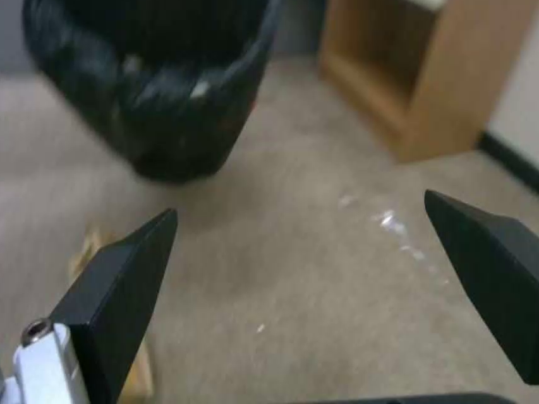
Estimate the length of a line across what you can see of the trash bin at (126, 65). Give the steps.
True span ~ 21.1 cm
Endpoints: (36, 65), (265, 65)
Apparent span = 265 - 36 = 229 px
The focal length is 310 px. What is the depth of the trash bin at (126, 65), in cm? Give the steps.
Distance = focal length * true span / apparent span = 310 * 21.1 / 229 = 28.6 cm
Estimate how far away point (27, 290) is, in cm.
38.0
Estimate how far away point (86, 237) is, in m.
0.442
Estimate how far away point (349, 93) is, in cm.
87.6
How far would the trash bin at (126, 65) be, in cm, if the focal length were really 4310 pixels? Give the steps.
Distance = focal length * true span / apparent span = 4310 * 21.1 / 229 = 397.1 cm
